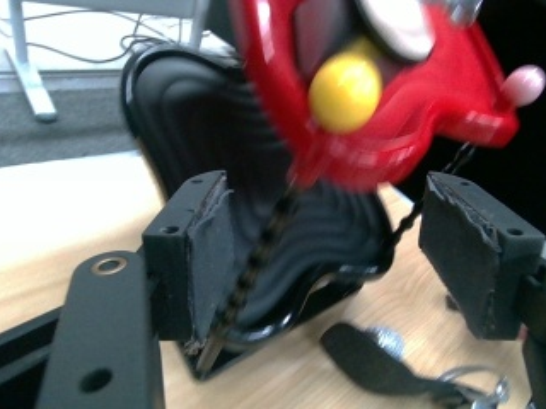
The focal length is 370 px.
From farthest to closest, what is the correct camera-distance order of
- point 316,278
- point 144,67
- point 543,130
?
point 543,130 > point 316,278 > point 144,67

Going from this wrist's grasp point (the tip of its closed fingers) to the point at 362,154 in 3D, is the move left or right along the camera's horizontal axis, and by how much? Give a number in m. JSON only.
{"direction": "right", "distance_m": 0.031}

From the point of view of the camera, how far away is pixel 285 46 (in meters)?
0.18

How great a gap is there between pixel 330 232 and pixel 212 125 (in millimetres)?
178

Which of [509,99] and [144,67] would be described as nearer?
[509,99]

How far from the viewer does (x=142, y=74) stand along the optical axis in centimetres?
35.4

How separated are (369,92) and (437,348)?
0.48 metres

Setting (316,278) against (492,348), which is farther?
(492,348)

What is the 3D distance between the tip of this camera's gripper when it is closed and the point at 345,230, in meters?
0.35

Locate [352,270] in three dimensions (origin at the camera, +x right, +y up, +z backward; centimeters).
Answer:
(9.1, -7.5, -41.5)

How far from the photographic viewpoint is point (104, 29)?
197.1 cm

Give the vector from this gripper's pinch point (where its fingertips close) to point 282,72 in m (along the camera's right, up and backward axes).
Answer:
(-0.009, 0.058, -0.067)

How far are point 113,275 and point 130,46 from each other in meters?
2.15

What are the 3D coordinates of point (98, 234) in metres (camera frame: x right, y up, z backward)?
(-0.210, -0.036, -0.466)

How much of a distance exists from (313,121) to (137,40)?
2140mm

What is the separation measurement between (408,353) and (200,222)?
0.50 meters

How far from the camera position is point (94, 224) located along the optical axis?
0.47 meters

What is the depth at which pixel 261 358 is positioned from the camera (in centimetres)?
42.4

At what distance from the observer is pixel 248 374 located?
409 mm

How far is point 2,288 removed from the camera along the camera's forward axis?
1.281 feet

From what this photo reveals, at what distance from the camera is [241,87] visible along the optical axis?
1.354 ft

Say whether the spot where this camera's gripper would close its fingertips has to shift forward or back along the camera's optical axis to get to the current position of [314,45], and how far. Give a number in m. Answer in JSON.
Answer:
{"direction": "forward", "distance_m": 0.065}

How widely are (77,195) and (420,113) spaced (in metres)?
0.44

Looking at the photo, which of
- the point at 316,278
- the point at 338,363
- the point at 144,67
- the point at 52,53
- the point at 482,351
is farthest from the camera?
the point at 52,53

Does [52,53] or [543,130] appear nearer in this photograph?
[543,130]

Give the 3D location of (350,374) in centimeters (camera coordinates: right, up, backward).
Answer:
(9.2, -20.0, -42.8)

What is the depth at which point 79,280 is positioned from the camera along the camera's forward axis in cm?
7.1
